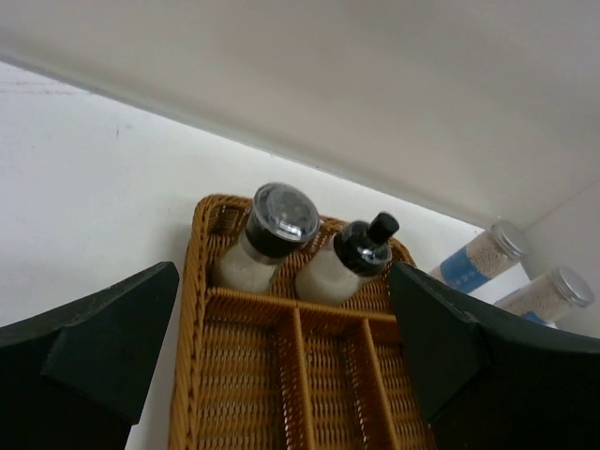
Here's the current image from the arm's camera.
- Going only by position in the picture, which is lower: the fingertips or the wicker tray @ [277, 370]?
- the wicker tray @ [277, 370]
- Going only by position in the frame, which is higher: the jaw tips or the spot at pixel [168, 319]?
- the jaw tips
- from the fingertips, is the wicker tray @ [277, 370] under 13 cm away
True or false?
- false
